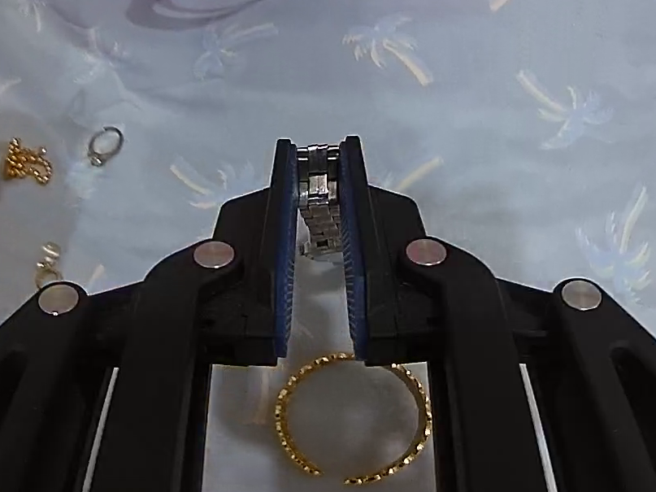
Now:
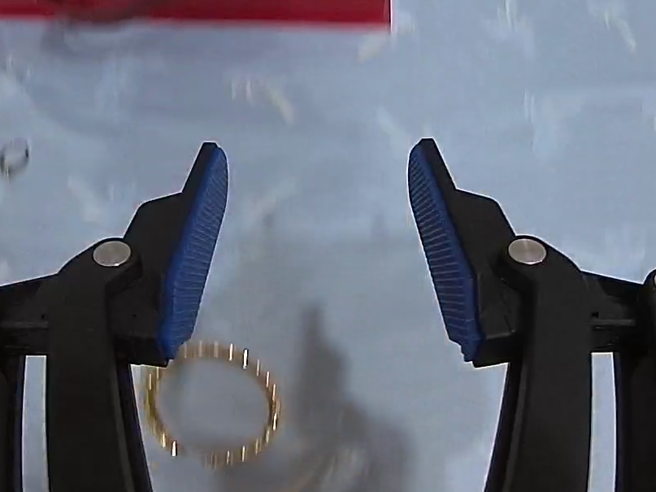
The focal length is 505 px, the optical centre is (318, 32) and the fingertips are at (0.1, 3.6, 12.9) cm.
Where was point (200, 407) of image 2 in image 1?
[337, 418]
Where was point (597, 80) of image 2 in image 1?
out of view
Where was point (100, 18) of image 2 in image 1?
out of view
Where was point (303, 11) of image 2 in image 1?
out of view
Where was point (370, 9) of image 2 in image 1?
out of view
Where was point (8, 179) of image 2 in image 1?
[99, 168]
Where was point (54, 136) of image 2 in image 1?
[150, 117]
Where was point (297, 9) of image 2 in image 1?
out of view
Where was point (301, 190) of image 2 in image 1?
[448, 163]
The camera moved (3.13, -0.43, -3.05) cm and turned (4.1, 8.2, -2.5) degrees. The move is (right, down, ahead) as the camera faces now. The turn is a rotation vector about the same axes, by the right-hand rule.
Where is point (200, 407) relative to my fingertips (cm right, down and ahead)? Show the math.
Match in image 1: (337, 418)
Lens distortion: too large to triangulate
Depth ≈ 16.8 cm
Right of the camera ≈ -5.1 cm
Down from the camera ≈ 16.1 cm
Offset = (right, down, depth) − fingertips = (-5.1, 16.1, 16.8) − (0.1, 3.6, 12.9) = (-5.2, 12.5, 3.9) cm
If I closed now, would that point be between the fingertips? no
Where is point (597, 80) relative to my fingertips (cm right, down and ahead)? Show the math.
Match in image 1: out of view, so can't triangulate
Depth ≈ 29.1 cm
Right of the camera ≈ 18.1 cm
Down from the camera ≈ 3.2 cm
Offset = (right, down, depth) − fingertips = (18.1, 3.2, 29.1) − (0.1, 3.6, 12.9) = (18.0, -0.4, 16.2) cm
If I closed now, would that point be between the fingertips? no
